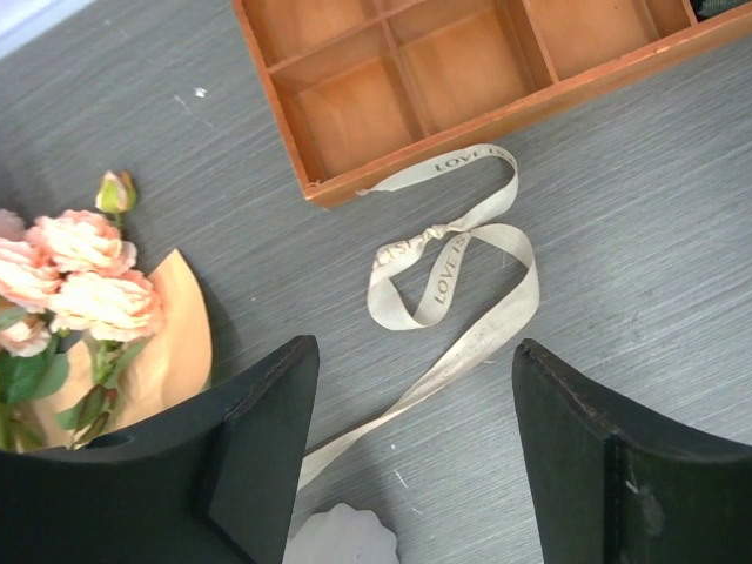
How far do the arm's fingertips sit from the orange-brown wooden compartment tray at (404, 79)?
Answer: 251mm
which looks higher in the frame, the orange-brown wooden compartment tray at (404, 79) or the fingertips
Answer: The orange-brown wooden compartment tray at (404, 79)
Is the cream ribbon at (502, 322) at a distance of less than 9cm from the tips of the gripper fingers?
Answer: Nope
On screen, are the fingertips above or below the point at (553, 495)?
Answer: Above
